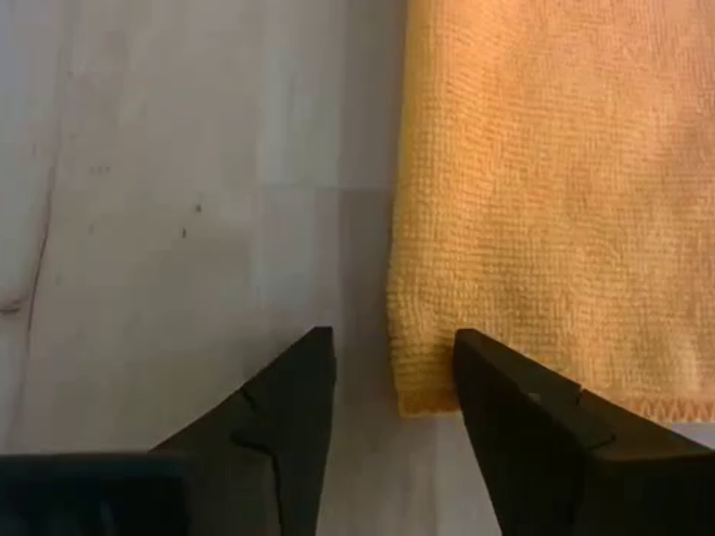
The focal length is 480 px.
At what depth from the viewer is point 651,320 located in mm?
114

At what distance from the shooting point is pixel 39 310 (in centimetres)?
9.4

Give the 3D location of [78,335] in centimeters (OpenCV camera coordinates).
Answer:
(-5.4, 1.3, 9.4)

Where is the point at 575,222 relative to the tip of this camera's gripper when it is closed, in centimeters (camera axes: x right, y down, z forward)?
(4.1, -2.9, 0.6)

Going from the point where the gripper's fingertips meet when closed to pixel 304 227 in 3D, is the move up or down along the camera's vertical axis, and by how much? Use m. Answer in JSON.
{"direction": "up", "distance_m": 0.027}

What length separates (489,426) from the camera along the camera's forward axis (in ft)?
0.289

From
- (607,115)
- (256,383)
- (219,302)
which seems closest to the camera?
(256,383)

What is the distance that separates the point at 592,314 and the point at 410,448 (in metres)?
0.052

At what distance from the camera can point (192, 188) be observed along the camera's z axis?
0.101 meters

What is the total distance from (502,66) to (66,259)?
10.7 cm

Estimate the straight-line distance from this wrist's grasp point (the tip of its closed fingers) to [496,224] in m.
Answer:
0.035

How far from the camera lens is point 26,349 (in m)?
0.092

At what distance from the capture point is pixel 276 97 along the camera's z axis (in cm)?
10.7

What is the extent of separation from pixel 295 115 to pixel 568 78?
7.0 cm

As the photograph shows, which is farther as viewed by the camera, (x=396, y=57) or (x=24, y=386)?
(x=396, y=57)

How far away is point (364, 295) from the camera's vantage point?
0.343 feet

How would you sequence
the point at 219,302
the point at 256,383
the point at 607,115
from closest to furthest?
1. the point at 256,383
2. the point at 219,302
3. the point at 607,115

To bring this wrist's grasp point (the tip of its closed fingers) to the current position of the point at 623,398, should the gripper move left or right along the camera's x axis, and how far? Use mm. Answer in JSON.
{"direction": "right", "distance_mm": 50}

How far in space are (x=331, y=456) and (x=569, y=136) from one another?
0.306 feet

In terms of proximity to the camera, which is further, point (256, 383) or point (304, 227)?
point (304, 227)

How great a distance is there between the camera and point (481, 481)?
0.342 feet

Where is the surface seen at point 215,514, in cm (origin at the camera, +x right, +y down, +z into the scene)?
(-1.1, 2.0, 3.8)

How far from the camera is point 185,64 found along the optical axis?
0.105m

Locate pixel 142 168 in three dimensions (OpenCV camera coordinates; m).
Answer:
(-0.045, -0.021, 0.100)

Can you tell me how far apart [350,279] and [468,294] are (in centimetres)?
2.6

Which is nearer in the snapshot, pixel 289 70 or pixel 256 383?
pixel 256 383

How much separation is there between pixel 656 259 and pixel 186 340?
109 mm
